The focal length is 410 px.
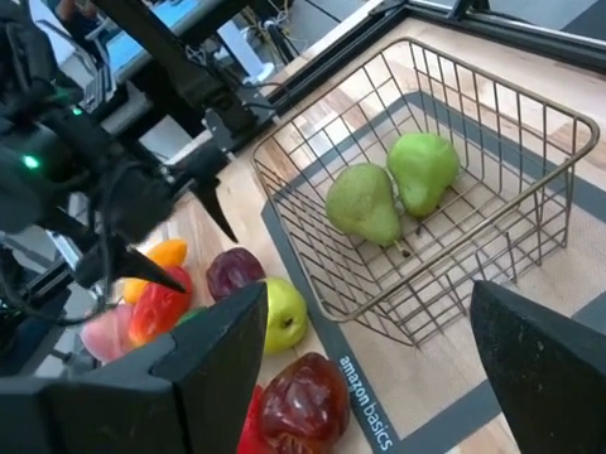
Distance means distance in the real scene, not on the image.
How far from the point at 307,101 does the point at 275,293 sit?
0.452 m

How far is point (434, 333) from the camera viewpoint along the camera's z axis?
13.85 inches

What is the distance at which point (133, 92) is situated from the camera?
1.219m

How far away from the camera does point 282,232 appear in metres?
0.556

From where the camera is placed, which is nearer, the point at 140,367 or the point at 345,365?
the point at 140,367

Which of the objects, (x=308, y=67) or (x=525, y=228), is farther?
(x=308, y=67)

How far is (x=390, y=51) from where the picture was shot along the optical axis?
0.699 meters

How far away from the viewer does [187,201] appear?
77.2cm

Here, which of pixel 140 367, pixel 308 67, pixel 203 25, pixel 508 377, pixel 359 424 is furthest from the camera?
pixel 203 25

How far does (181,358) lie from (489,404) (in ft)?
0.985

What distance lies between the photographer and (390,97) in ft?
2.018

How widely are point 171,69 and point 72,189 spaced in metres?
0.369

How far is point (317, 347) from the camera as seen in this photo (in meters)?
0.412

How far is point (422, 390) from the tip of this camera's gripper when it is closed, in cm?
26.2

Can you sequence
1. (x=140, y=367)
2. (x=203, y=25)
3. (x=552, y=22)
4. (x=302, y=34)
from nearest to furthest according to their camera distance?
(x=140, y=367) → (x=552, y=22) → (x=203, y=25) → (x=302, y=34)

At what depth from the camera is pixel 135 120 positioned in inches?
44.23

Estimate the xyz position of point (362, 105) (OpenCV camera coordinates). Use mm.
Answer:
(96, -191, 642)

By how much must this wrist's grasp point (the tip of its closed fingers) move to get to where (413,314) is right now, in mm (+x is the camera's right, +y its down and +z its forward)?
(85, 63, 271)

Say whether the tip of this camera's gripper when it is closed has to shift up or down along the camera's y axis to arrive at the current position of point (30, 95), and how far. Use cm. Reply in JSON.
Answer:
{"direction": "up", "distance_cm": 12.0}

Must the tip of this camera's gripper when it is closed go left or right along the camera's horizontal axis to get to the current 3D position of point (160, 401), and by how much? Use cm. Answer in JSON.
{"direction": "left", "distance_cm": 3.8}

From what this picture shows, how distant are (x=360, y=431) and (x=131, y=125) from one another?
1.032 metres

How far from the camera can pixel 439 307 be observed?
0.365m

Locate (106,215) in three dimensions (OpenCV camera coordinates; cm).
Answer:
(-16.6, -1.0, 36.3)

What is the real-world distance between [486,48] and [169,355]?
630mm

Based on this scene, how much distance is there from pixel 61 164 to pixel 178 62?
366 mm

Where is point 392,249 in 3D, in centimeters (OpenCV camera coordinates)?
(9.7, 2.4, 43.5)

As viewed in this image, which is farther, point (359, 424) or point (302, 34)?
point (302, 34)
